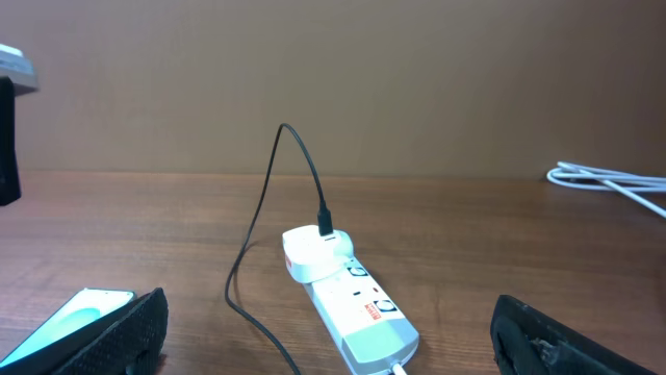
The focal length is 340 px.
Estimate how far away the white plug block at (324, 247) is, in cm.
35.5
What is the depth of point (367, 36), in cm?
54.3
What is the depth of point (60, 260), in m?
0.43
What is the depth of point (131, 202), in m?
0.57
